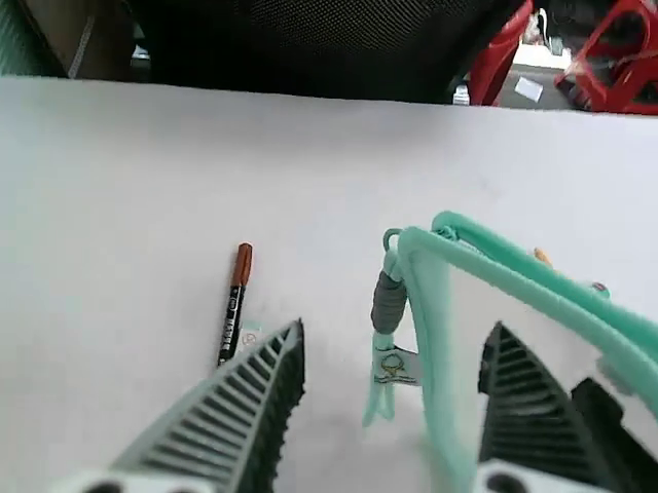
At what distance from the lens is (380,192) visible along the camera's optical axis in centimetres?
44.4

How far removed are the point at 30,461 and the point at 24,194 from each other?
0.762 ft

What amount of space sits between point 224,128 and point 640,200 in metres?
0.420

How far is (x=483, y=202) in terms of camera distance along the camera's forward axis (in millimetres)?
445

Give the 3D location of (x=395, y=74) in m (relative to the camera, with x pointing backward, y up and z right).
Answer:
(-0.528, 0.198, 0.074)

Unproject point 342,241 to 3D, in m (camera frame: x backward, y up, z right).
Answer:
(-0.414, 0.006, 0.012)

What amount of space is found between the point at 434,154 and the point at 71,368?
37.2 cm

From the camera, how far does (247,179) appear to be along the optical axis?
442 millimetres

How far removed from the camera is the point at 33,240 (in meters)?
0.394

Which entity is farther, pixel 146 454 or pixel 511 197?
pixel 511 197

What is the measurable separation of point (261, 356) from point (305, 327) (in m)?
0.261

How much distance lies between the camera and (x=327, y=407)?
341mm

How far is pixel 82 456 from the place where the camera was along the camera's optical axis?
31.2 cm

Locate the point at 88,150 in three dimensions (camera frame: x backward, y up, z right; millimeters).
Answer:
(-448, 95, -231)

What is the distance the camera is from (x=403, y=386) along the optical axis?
353 mm

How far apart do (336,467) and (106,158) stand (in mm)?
344

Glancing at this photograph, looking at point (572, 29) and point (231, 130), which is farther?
point (572, 29)

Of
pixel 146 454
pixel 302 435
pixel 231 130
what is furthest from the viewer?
pixel 231 130

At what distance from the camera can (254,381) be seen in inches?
4.09

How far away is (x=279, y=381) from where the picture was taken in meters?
0.108

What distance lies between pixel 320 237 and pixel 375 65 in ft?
0.732

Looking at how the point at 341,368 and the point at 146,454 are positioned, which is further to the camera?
the point at 341,368

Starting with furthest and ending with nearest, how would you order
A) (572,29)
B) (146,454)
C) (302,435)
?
(572,29) → (302,435) → (146,454)
